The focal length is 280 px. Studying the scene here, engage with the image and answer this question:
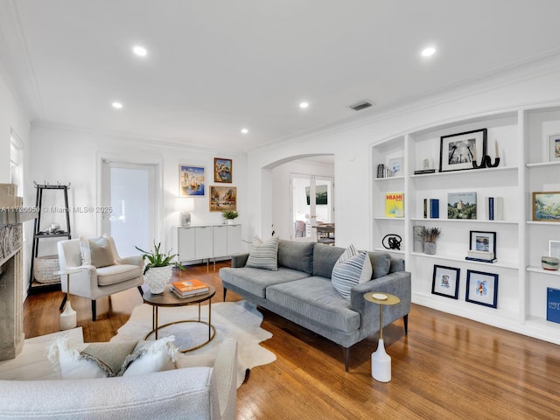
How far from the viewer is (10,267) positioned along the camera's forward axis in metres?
2.02

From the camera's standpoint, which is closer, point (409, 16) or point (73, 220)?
point (409, 16)

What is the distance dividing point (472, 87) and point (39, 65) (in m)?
4.48

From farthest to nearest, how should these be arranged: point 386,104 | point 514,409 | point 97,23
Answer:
point 386,104 > point 97,23 > point 514,409

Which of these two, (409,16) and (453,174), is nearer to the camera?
(409,16)

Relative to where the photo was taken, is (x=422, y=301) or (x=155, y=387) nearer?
(x=155, y=387)

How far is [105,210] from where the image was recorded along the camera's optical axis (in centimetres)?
513

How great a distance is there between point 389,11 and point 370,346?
8.96ft

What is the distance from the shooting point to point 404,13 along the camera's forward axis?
6.67 feet

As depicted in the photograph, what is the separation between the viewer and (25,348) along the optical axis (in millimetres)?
2137

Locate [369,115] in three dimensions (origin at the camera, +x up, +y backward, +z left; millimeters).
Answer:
(1392, -4148, -1315)

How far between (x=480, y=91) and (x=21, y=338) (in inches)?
192

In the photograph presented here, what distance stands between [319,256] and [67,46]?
3.18 meters

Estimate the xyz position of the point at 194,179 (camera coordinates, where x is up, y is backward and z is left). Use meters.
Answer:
(0.65, -6.12, 1.85)

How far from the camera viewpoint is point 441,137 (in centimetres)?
362

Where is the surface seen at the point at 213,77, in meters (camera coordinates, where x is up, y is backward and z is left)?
(1.41, -3.01, 0.70)

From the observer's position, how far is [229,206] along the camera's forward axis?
6625mm

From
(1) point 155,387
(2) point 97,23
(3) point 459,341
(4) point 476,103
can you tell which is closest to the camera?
(1) point 155,387

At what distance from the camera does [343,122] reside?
4500 millimetres

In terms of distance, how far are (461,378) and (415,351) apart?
421 millimetres

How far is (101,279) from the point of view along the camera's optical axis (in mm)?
3295

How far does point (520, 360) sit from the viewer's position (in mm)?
2346

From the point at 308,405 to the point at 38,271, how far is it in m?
4.39
